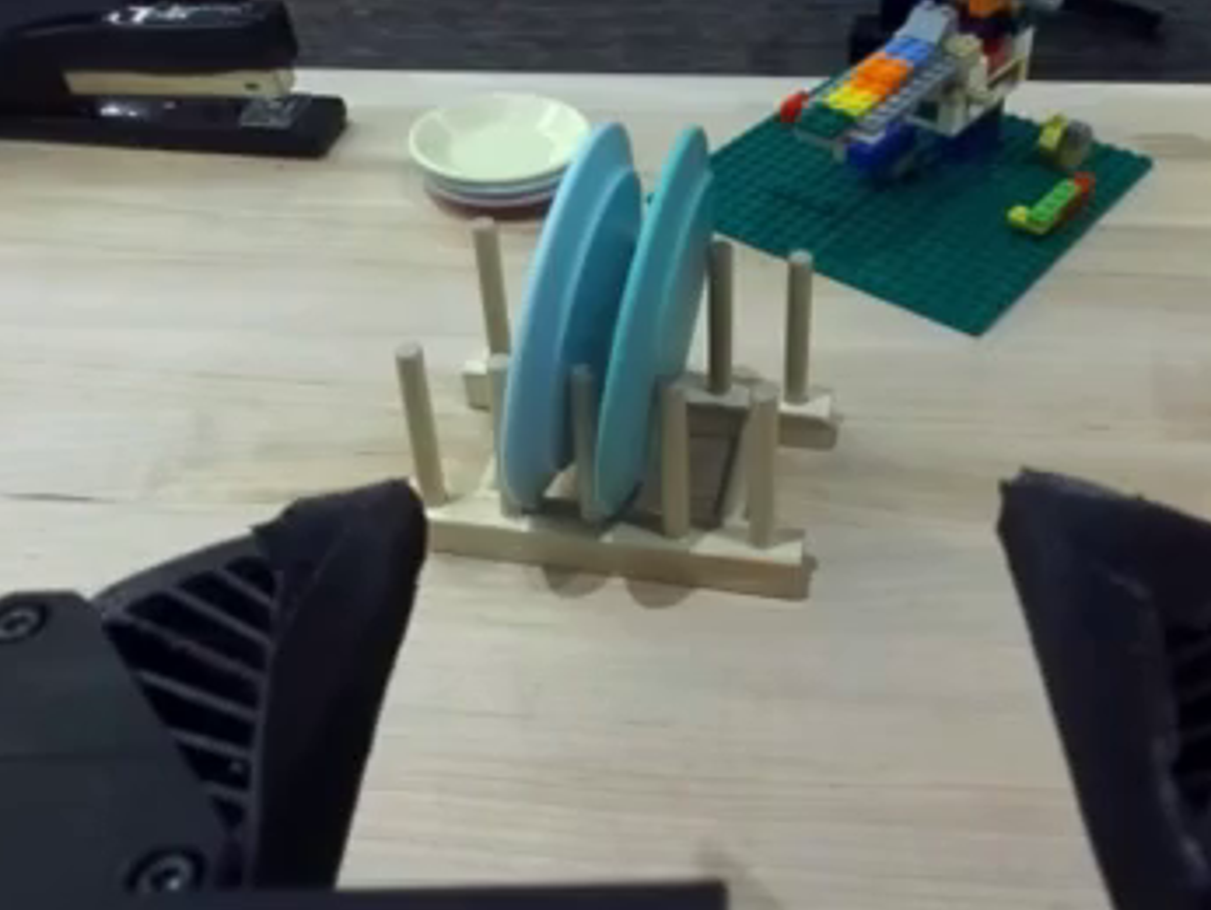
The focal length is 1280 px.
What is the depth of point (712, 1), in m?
2.905
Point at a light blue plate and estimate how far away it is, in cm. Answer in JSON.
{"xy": [593, 225], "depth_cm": 33.7}
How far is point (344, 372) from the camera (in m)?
0.461
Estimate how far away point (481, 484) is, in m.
0.416
